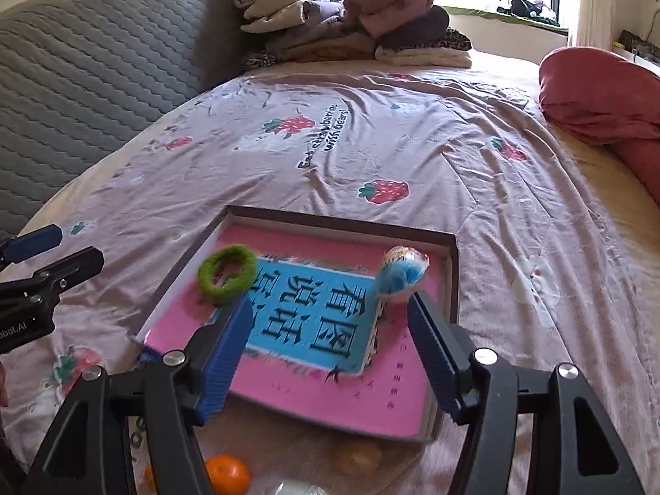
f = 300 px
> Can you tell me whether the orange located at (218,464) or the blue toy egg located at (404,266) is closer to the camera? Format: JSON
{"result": "orange"}
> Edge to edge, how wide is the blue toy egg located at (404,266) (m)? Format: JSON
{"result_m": 0.038}
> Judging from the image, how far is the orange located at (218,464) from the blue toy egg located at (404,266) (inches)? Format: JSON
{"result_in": 9.1}
